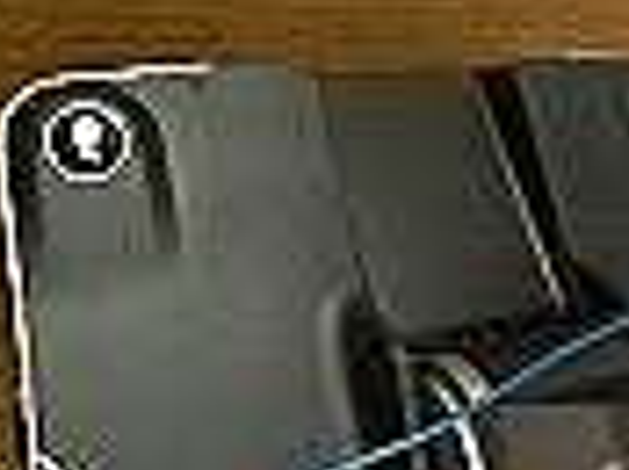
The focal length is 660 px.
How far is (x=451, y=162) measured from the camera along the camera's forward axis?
22.61 inches

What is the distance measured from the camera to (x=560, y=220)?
0.541 m

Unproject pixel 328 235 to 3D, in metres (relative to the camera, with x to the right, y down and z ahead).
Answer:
(0.011, 0.000, 0.480)

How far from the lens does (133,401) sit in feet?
1.394

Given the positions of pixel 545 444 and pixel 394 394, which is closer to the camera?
pixel 545 444

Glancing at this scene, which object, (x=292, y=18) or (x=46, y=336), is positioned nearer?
(x=46, y=336)

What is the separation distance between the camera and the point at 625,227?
56.0 cm

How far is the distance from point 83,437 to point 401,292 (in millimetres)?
243

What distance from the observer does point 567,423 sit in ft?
1.076

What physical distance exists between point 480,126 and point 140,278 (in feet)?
1.103

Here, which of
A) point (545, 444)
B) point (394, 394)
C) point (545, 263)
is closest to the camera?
point (545, 444)

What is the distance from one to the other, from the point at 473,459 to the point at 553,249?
23.9 centimetres

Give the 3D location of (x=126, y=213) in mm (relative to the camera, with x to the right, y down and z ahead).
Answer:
(-124, -14, 452)

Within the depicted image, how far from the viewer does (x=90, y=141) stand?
1.466ft

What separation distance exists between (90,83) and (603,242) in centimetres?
42.5

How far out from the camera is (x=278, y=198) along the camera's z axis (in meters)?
0.480

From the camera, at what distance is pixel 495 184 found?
57.7cm

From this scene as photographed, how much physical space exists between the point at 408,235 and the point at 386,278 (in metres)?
0.045

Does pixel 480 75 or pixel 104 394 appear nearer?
pixel 104 394

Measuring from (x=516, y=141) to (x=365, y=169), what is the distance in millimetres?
145

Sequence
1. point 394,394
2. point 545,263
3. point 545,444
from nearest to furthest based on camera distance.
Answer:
point 545,444
point 394,394
point 545,263

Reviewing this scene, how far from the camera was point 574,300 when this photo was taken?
20.95 inches

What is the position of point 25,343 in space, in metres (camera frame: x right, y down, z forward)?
(-0.175, 0.066, 0.417)
